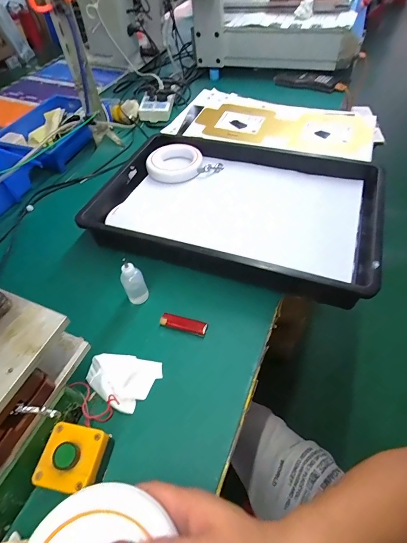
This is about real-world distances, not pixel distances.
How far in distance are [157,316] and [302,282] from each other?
248 mm

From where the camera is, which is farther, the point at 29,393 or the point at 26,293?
the point at 26,293

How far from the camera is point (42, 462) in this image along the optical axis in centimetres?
37.3

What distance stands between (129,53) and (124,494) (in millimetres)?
1385

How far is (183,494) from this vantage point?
0.280 m

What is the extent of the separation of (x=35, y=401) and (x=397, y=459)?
1.366ft

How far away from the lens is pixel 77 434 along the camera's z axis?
0.391 meters

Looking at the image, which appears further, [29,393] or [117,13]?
[117,13]

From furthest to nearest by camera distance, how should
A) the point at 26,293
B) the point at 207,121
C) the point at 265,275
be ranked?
the point at 207,121
the point at 26,293
the point at 265,275

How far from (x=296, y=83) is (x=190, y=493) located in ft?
3.997

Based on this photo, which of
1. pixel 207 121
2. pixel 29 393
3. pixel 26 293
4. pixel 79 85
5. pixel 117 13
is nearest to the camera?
pixel 29 393

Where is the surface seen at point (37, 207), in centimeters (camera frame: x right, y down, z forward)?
(-39.9, -15.4, 75.1)

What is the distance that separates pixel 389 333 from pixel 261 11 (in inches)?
51.85

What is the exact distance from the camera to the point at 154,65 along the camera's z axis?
120.4 centimetres

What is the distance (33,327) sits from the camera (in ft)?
1.195

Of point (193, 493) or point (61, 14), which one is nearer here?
point (193, 493)

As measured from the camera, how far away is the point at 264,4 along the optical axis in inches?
40.36

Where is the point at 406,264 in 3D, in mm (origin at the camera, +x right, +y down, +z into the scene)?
(1038, -38, 1599)

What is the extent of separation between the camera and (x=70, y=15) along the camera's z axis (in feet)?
2.147

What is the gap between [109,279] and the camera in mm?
665

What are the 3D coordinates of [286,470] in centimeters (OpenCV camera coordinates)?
(15.1, 36.0, 56.4)

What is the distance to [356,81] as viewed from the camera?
1.186 metres

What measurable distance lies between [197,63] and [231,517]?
131.5 centimetres
